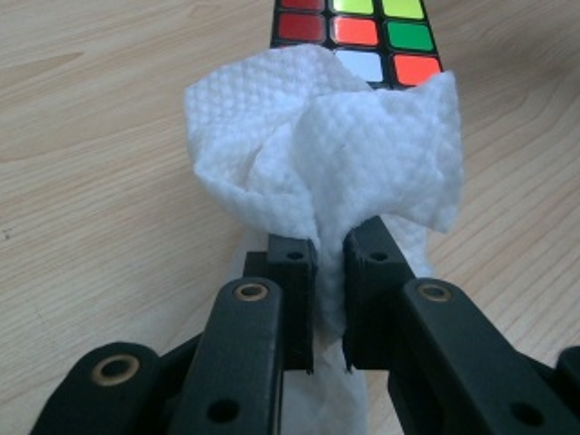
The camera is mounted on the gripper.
how far away is the crumpled white tissue seen at (325, 144) from the camera in this shot
I need it in cm. Leave out the unit.
Answer: 8.5
please estimate depth for point (113, 347)
I need it in cm. Leave out the unit.
Answer: 6.0
Please report the distance between the lens and point (405, 374). I need it in cm. Leave out the unit.
Answer: 7.1
